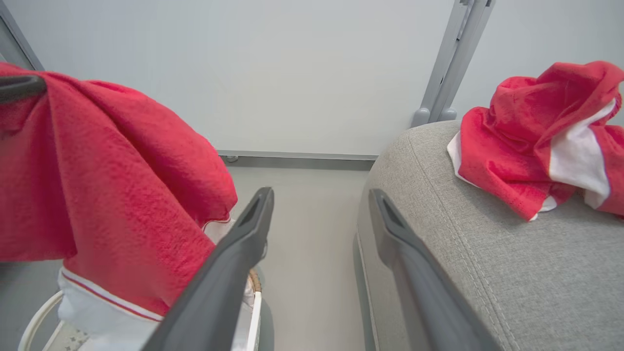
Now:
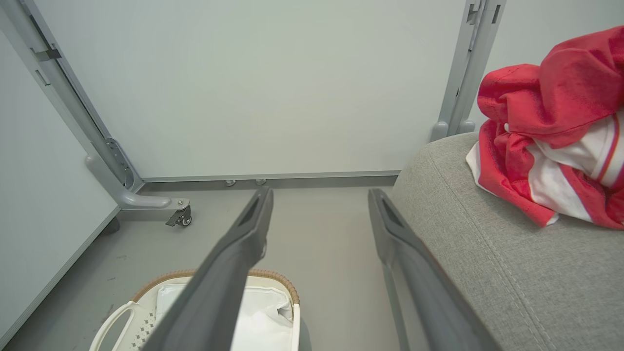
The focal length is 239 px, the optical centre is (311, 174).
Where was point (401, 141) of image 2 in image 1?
[381, 125]
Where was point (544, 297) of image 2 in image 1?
[517, 303]
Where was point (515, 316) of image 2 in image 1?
[484, 321]
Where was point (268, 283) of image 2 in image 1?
hidden
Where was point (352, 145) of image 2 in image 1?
[330, 126]
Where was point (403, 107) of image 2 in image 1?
[387, 89]
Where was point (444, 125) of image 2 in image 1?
[426, 111]
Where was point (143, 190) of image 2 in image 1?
hidden
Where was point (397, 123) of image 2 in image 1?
[378, 106]
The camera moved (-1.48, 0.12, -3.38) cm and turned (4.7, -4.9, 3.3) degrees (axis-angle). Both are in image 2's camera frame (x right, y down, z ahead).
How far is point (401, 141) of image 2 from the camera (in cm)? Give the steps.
Same point in image 1: (381, 125)
Lens distortion: small
Without the rotation = (381, 125) rotated by (-4.7, 4.9, -3.3) degrees = (400, 139)
Parallax in y = 139 - 141 = -2 px, too small to triangulate
Depth ~ 68.6 cm
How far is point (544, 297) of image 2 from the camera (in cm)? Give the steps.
Same point in image 1: (517, 303)
Lens distortion: too large to triangulate
Depth ~ 18.4 cm
